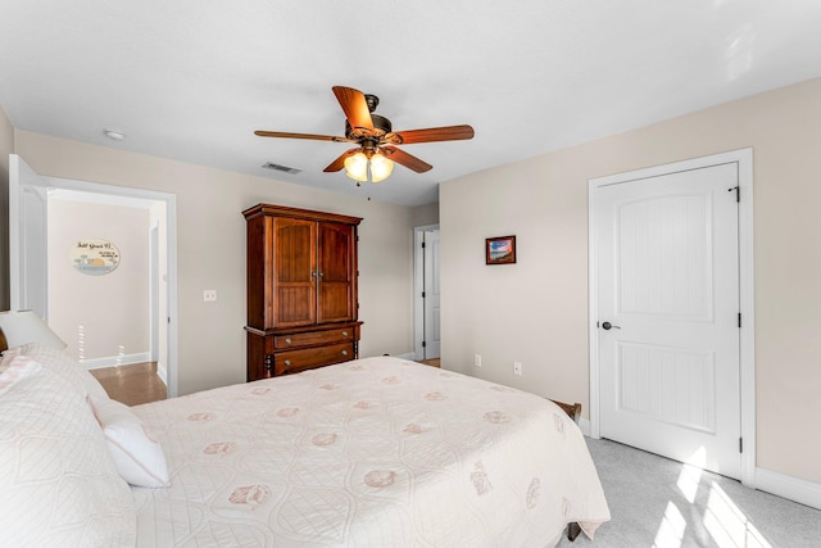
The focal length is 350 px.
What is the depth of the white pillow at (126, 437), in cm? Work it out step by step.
Opposite edges: (110, 398), (148, 488)
True size ≈ 28.7 cm
Apparent size = sqrt((148 - 110)^2 + (488 - 398)^2) = 98 px
Depth = focal length * true size / apparent size = 350 * 28.7 / 98 = 102.5 cm
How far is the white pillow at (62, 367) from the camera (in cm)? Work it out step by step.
Opposite edges: (24, 344), (109, 399)
True size ≈ 29.8 cm
Apparent size = sqrt((109 - 24)^2 + (399 - 344)^2) = 101 px
Depth = focal length * true size / apparent size = 350 * 29.8 / 101 = 103.3 cm
